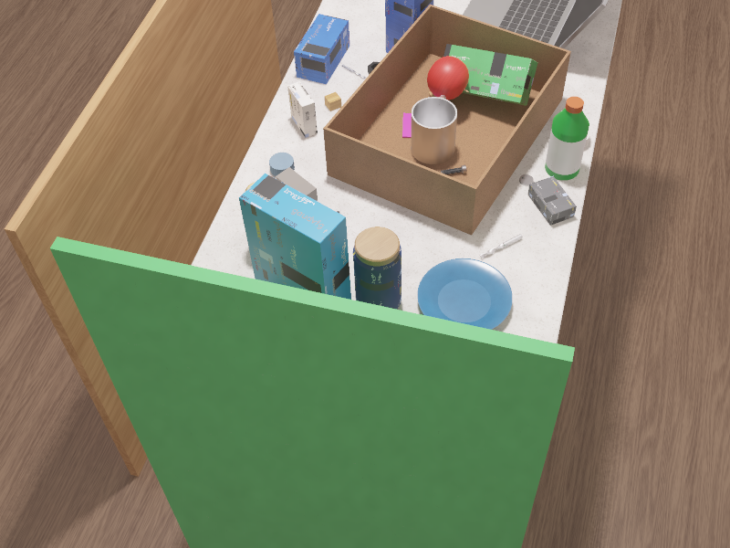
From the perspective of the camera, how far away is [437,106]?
5.738 feet

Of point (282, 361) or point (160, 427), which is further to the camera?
point (160, 427)

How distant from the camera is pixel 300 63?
1.89m

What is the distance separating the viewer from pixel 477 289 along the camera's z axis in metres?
1.58

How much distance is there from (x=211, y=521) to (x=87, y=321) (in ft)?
2.17

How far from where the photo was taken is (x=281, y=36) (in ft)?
10.45

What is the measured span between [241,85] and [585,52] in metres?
0.87

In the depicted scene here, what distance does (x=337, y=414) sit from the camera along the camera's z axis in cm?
132.4

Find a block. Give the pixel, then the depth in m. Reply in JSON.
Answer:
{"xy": [333, 101], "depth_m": 1.847}

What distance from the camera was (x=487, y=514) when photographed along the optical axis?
1.45 metres

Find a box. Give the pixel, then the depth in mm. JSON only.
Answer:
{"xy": [295, 238], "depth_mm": 1396}

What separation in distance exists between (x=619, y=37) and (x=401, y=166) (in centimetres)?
179.9

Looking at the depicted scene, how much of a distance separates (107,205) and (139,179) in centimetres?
13.1

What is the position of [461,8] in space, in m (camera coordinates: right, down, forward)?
(0.209, -0.577, 2.048)

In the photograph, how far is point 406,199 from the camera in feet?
5.53

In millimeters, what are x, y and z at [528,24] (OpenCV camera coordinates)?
(346, -528, 1990)

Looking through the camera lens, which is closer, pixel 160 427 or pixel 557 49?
pixel 160 427

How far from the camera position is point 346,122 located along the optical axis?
172.8cm

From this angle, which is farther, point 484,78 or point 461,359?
point 484,78
